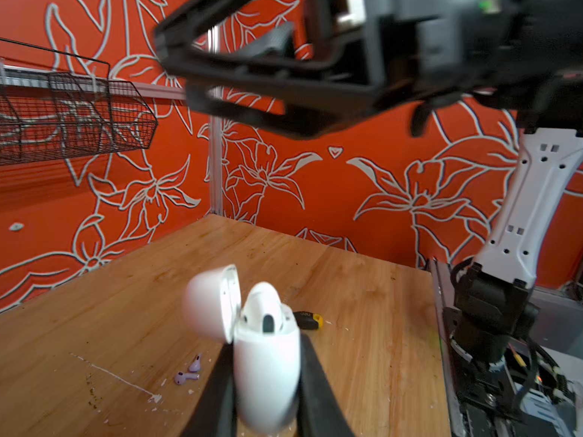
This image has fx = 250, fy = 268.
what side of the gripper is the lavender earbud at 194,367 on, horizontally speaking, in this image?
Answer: left
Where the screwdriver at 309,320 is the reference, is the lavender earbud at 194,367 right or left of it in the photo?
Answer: left
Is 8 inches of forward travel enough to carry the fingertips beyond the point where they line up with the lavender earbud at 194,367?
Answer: yes
